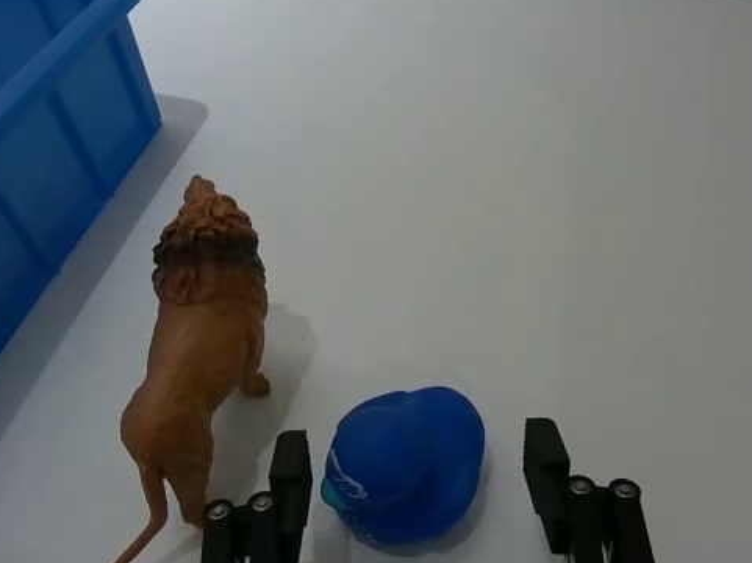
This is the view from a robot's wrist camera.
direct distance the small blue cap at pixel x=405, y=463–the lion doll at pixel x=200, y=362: 0.065 m
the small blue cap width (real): 0.047 m
